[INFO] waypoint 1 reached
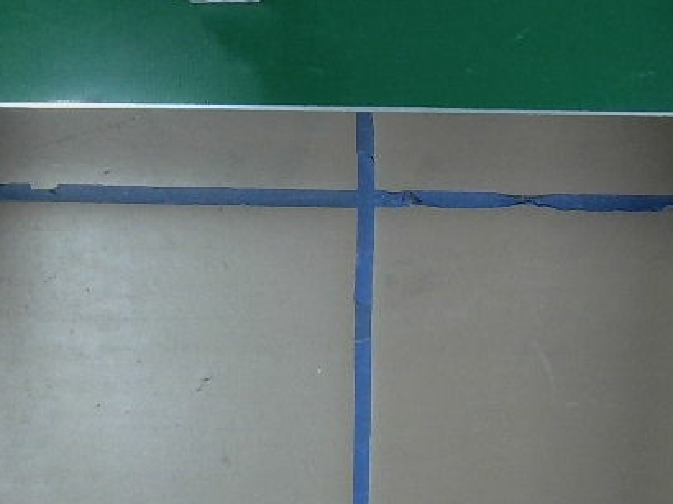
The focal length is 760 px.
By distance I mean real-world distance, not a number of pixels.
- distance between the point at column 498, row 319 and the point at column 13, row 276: 29 cm
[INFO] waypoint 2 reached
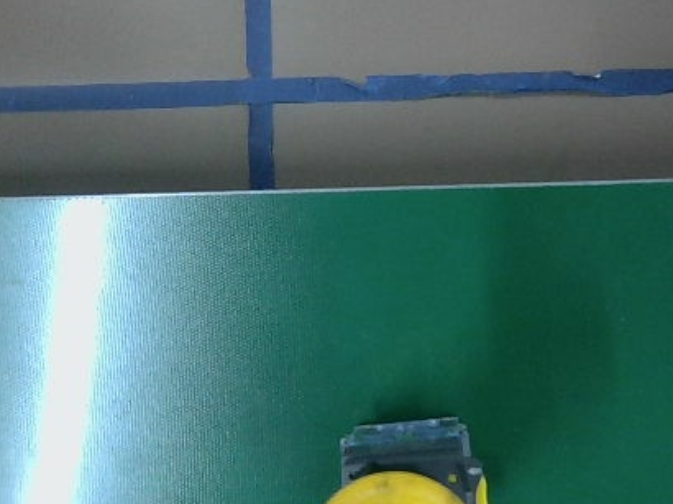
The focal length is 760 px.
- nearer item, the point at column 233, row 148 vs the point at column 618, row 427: the point at column 618, row 427
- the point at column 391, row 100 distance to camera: 30 cm
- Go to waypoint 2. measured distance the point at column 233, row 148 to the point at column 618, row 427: 18 cm
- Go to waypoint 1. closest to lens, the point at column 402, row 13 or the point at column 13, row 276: the point at column 402, row 13
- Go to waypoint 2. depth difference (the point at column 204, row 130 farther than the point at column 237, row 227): 7 cm
